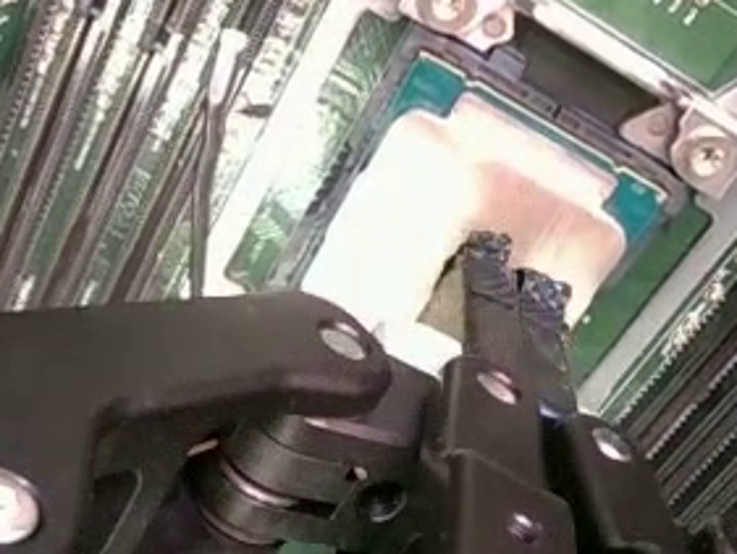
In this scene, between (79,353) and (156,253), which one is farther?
(156,253)

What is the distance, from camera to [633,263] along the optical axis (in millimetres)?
175

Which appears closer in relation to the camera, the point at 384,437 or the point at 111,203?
the point at 384,437

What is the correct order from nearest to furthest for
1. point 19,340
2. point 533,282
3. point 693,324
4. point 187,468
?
point 19,340
point 187,468
point 533,282
point 693,324

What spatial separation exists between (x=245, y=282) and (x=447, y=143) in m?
0.044

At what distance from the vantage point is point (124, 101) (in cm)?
16.8

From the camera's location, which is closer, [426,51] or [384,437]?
[384,437]

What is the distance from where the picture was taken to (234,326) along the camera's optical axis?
10.6 centimetres

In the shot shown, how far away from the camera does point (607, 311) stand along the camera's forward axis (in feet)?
0.587

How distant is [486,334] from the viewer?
0.454 feet

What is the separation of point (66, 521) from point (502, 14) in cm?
10.9

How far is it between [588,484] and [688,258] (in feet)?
0.236

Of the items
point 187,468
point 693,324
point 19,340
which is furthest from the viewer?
point 693,324

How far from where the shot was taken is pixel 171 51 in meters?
0.164

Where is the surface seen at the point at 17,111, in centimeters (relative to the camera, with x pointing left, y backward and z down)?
(5.5, -16.9, -2.6)

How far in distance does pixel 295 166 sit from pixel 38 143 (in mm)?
41

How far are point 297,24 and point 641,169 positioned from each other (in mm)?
57

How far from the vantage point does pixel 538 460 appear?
11.0 centimetres

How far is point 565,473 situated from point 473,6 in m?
0.071

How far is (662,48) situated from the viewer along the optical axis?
0.524 ft

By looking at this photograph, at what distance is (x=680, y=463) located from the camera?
7.54 inches

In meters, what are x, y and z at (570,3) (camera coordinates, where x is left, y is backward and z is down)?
(-0.030, -0.158, -0.040)

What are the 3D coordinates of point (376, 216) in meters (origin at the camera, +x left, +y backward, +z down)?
(-0.001, -0.168, -0.009)
